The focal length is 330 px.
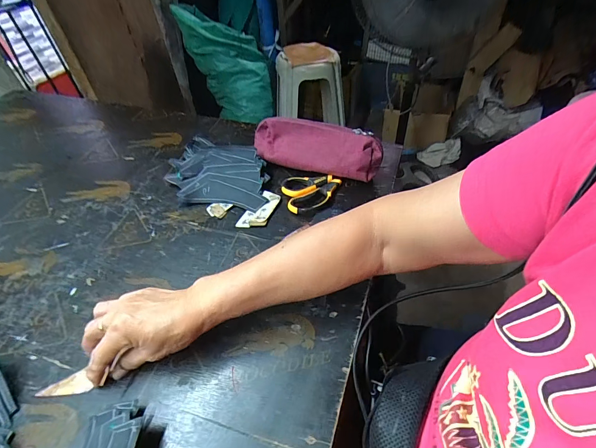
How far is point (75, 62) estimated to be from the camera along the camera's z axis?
1245 mm

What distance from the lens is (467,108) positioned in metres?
1.614

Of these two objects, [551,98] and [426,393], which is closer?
[426,393]

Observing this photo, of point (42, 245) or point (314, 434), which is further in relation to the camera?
point (42, 245)

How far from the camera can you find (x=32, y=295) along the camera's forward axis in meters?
0.463

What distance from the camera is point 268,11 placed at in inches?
78.79

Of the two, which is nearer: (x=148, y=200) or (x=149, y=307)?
(x=149, y=307)

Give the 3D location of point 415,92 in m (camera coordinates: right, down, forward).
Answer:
(0.446, -0.492, 1.247)

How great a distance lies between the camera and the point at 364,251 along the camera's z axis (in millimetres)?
349

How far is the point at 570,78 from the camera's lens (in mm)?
1363

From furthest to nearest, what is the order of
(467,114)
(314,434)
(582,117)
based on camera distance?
(467,114)
(314,434)
(582,117)

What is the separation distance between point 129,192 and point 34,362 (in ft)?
0.988

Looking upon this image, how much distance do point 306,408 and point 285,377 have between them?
0.128ft

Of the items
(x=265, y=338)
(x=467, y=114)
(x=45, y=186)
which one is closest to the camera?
(x=265, y=338)

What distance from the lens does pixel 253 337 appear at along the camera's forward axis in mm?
392

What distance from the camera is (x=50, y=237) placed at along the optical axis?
1.765 feet

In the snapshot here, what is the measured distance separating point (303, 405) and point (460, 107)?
1.701 meters

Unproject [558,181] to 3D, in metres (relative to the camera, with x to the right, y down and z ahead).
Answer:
(0.167, -0.027, 0.203)

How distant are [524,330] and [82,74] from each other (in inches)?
60.09

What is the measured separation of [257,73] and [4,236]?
5.071 feet

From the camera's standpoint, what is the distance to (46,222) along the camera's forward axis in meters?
0.564

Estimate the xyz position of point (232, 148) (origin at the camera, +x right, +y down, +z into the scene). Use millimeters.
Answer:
(-111, -129, 591)

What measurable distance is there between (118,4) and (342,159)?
1.620m
